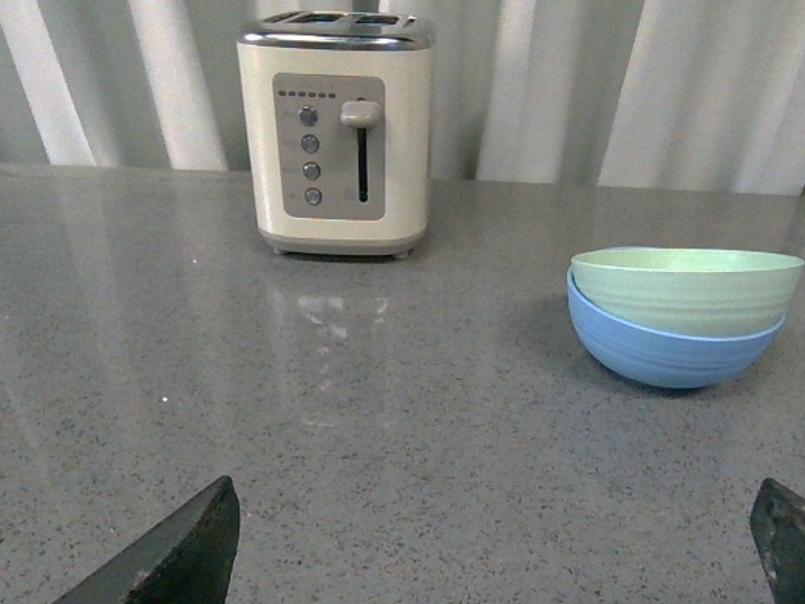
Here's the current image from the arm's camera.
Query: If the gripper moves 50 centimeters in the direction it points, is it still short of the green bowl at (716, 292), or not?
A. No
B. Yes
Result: A
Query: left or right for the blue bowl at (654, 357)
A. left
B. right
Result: B
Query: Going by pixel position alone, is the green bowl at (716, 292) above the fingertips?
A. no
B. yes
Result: B
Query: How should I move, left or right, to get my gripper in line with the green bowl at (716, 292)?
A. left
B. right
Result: B
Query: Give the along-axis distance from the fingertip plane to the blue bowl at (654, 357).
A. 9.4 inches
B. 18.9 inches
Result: A
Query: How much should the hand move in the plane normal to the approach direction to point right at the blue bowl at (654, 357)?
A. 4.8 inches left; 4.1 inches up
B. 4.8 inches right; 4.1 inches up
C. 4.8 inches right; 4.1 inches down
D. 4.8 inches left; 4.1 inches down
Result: C
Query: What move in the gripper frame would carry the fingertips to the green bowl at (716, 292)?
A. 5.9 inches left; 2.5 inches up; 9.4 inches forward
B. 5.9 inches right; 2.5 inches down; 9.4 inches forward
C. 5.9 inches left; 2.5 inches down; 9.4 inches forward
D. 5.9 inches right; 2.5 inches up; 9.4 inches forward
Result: B
